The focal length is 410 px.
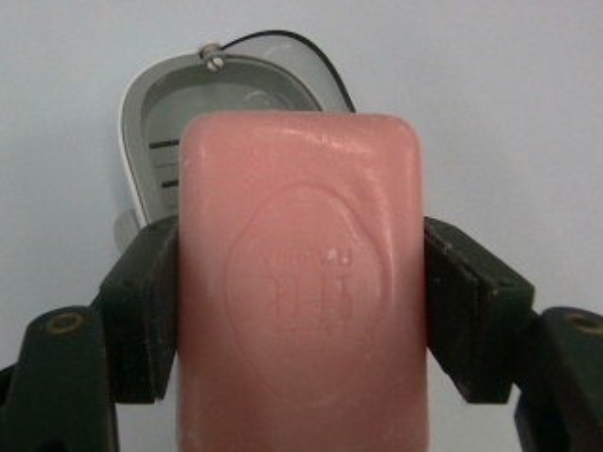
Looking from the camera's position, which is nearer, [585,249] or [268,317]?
[268,317]

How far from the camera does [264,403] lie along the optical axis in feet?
0.242

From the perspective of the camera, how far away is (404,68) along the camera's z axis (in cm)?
23.1

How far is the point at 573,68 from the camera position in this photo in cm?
25.1

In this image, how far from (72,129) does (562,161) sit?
0.254 m

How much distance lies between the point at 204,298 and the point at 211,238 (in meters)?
0.011

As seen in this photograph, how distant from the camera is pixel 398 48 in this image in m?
0.234

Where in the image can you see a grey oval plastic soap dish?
[147,121]

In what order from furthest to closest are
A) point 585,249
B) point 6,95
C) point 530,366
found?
point 585,249
point 6,95
point 530,366

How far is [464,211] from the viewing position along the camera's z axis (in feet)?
0.699

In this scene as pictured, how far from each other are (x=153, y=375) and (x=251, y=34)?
0.201m

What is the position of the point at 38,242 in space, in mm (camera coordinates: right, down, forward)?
(-117, 7, 172)

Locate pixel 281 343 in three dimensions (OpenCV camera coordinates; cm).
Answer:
(-0.4, 2.1, 7.4)

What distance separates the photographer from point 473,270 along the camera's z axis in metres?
0.072

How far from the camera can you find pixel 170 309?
0.244 ft

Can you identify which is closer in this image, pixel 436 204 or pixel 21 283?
pixel 21 283

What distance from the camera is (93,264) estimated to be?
0.570 feet
